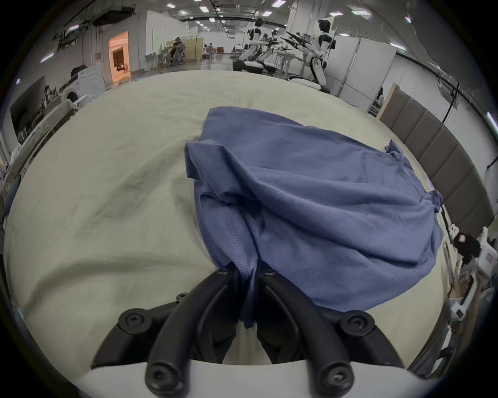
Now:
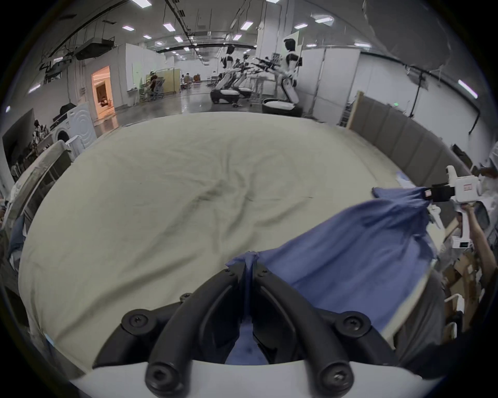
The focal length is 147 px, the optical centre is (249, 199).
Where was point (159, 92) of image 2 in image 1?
[179, 58]
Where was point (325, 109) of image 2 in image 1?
[353, 98]
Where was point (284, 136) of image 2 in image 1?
[317, 103]
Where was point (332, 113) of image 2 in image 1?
[360, 103]
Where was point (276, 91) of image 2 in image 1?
[302, 71]
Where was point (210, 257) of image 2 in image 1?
[187, 248]
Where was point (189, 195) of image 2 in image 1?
[179, 137]
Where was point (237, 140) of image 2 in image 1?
[260, 93]
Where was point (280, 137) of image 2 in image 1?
[312, 102]
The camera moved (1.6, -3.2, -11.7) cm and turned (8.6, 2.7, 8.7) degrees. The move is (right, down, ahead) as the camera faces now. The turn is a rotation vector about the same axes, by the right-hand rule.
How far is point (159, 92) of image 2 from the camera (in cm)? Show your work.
Match in image 1: (179, 58)
Lens distortion: too large to triangulate
Depth by eye ≈ 437.9 cm
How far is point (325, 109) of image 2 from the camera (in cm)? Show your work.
Match in image 1: (353, 98)
Lens distortion: too large to triangulate
Depth by eye ≈ 244.0 cm
